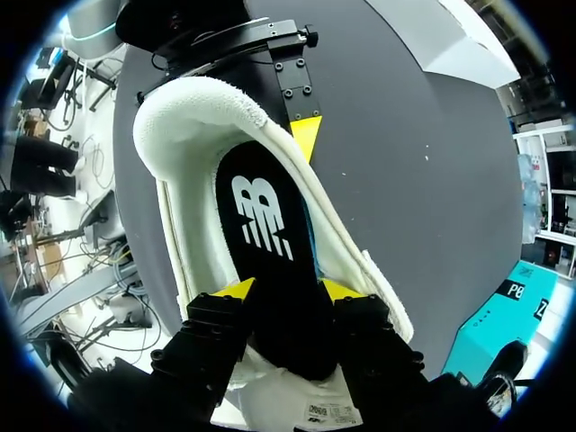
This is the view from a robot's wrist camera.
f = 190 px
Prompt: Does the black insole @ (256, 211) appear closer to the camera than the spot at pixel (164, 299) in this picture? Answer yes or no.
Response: yes

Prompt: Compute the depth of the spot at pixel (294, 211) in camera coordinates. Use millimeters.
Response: The spot at pixel (294, 211) appears at a camera distance of 110 mm.

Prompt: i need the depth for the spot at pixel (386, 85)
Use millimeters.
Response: In this image, the depth of the spot at pixel (386, 85) is roughly 152 mm.

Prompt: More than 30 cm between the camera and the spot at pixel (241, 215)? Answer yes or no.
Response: no

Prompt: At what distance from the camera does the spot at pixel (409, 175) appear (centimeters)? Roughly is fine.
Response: The spot at pixel (409, 175) is at a depth of 16 cm.

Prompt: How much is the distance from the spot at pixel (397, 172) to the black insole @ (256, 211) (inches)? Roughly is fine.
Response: Between the spot at pixel (397, 172) and the black insole @ (256, 211), the distance is 5 in.

